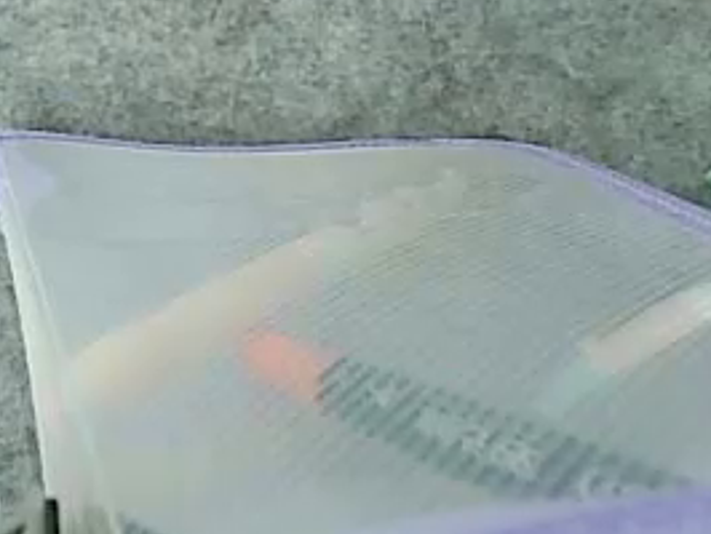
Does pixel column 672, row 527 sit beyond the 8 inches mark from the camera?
No
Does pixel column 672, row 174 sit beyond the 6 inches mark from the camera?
Yes
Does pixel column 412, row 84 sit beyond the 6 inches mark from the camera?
Yes
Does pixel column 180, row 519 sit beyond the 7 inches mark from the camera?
No
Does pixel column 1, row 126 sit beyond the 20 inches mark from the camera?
No
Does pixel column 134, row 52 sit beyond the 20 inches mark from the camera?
No
